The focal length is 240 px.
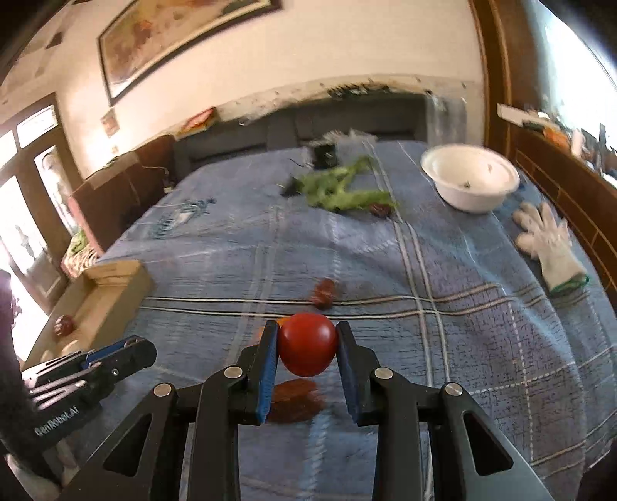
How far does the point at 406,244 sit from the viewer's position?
8.48 inches

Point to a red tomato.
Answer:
(307,344)

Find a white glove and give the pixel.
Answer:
(548, 239)

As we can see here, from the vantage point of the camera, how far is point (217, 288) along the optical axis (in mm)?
244

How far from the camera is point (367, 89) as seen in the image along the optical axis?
1029mm

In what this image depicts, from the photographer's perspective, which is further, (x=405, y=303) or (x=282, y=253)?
(x=282, y=253)

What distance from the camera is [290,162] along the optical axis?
0.514m

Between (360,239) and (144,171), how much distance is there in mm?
1716

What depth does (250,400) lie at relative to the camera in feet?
0.218

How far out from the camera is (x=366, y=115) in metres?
1.007

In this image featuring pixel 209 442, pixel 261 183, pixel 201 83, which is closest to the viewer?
pixel 209 442

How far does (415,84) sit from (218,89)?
1.283 m

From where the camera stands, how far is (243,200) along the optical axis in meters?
0.394

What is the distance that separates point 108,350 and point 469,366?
0.266m

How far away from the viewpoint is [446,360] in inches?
5.54

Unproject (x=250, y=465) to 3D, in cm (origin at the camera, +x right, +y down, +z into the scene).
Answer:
(-3.5, 13.0, 11.1)

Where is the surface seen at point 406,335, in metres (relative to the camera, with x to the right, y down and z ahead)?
(0.078, 0.054, 0.165)

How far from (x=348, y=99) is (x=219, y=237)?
3.792 feet

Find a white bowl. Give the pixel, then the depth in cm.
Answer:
(471, 181), 28.5 cm

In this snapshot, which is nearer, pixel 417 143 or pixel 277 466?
pixel 277 466
